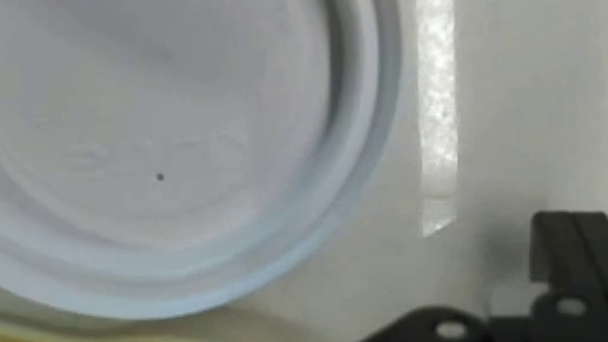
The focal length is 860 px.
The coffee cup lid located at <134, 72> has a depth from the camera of 17.1 cm.
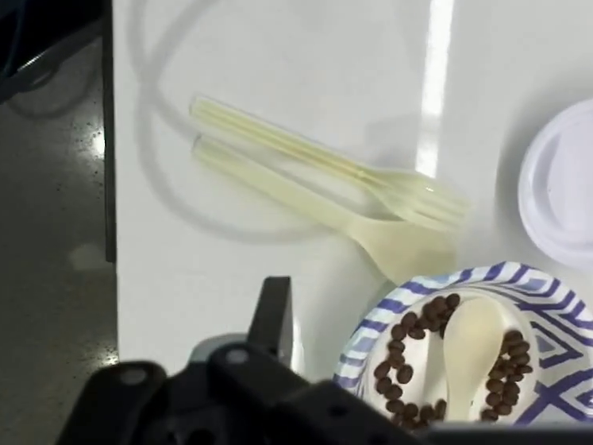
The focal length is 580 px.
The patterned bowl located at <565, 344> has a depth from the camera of 30.3 cm.
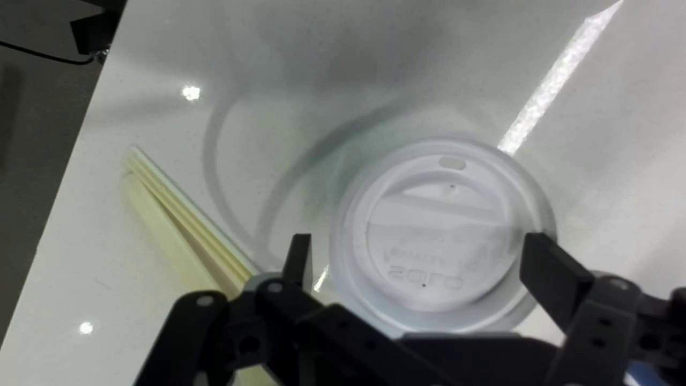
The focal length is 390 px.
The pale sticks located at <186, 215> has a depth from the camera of 18.9 cm.
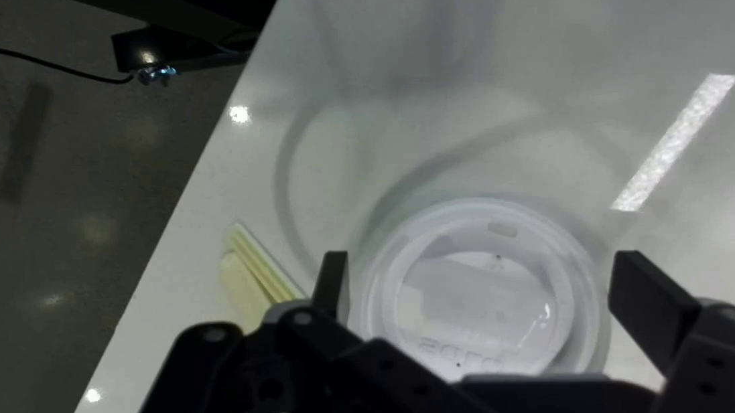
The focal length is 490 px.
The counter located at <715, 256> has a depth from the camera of 17.1 cm.
